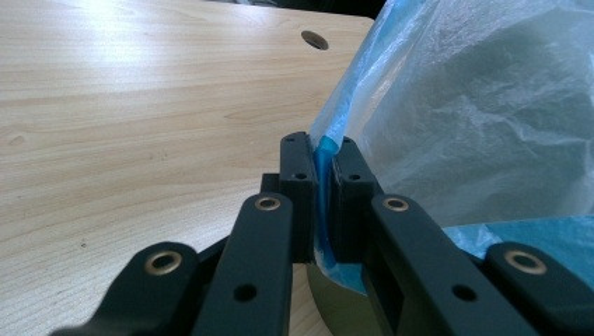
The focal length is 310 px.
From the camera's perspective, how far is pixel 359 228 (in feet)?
0.283

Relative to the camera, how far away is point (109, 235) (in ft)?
0.639

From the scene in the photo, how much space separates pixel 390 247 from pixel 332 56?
1.478ft

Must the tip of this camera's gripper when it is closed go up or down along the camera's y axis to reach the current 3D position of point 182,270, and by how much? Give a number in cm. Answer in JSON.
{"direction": "down", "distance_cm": 2.5}

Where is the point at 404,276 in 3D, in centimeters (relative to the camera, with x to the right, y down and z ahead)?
(2.1, 2.2, 6.0)

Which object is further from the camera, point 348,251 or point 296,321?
point 296,321

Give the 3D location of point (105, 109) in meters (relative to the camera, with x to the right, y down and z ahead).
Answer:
(-0.158, -0.048, 0.249)

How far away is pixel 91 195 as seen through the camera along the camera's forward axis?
20.5 cm

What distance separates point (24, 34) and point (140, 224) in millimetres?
209

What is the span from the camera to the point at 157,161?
0.789 feet

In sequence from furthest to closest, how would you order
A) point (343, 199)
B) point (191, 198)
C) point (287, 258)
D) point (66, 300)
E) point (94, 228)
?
1. point (191, 198)
2. point (94, 228)
3. point (66, 300)
4. point (343, 199)
5. point (287, 258)

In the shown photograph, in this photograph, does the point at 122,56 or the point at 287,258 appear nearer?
the point at 287,258

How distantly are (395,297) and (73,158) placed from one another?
0.769ft

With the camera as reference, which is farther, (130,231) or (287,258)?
(130,231)

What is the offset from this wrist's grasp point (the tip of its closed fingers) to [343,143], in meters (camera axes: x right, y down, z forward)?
(0.012, -0.004, 0.003)

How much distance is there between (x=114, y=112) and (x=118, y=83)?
3.7 cm

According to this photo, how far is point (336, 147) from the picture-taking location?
0.100 meters

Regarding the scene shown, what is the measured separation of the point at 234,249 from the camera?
0.062 m

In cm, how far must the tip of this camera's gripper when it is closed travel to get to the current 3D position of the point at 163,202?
15.7

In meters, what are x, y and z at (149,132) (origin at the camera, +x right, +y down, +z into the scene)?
(-0.124, -0.030, 0.254)

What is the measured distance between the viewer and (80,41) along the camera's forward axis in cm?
28.3

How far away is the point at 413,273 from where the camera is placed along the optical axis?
5.7 cm

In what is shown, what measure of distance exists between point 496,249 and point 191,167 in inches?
8.96

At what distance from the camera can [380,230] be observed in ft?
0.234

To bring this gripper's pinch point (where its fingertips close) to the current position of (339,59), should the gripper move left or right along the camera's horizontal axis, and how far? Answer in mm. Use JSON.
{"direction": "right", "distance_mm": 63}

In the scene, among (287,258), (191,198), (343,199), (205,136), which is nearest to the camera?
(287,258)

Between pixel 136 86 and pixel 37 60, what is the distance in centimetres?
7.5
